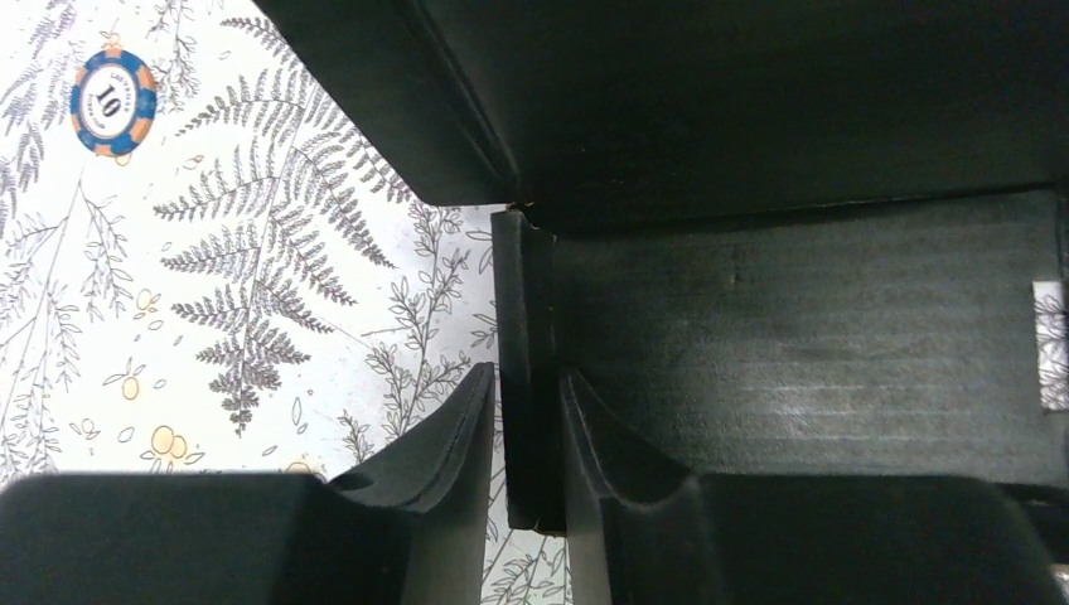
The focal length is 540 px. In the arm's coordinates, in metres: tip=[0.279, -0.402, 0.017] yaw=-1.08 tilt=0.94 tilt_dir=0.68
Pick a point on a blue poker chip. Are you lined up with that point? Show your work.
Blue poker chip: at (112, 95)
Where the gripper would land if lowered vertically: (529, 376)
Error right in the image ≈ -0.164 m
Error up in the image ≈ 0.101 m
Image right, in the arm's axes = (cos(yaw), sin(yaw)) = (cos(-1.08), sin(-1.08)) = (0.471, -0.882)
Image up, in the arm's axes = (-sin(yaw), cos(yaw)) = (0.882, 0.471)
Move = error right × image right + error up × image up = -0.164 × (0.471, -0.882) + 0.101 × (0.882, 0.471) = (0.012, 0.192) m
Goal = tip + move = (0.279, -0.402) + (0.012, 0.192) = (0.291, -0.210) m
Distance to move = √(0.012² + 0.192²) = 0.192 m
Lined up (within 0.02 m)? 0.192 ≥ 0.02, so no
